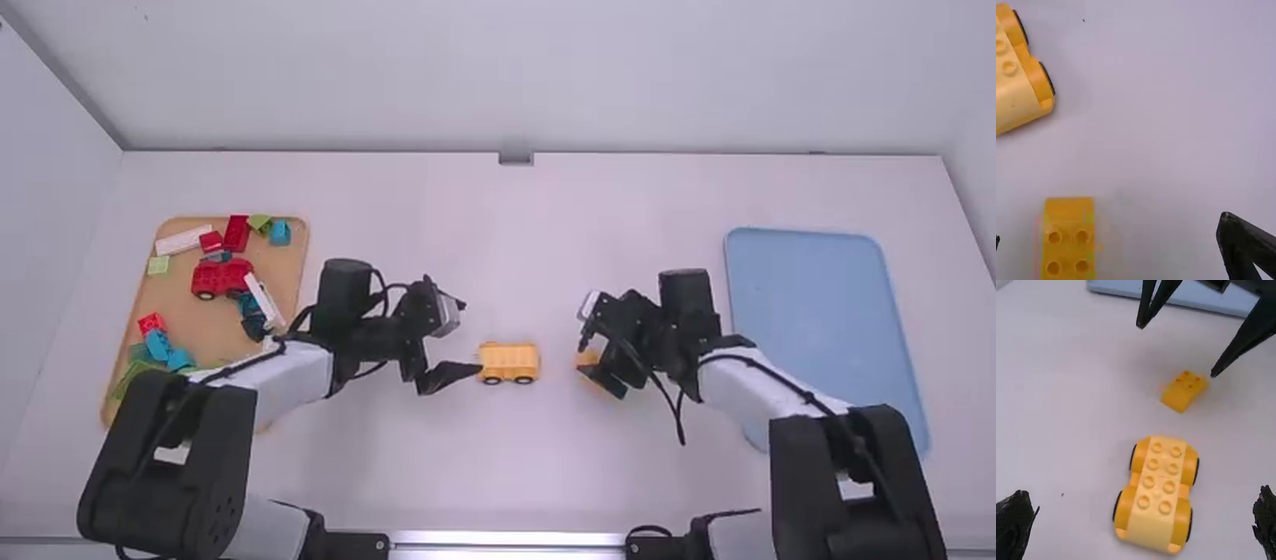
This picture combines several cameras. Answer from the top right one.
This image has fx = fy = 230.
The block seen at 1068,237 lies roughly 1.8 in from the fingertips.
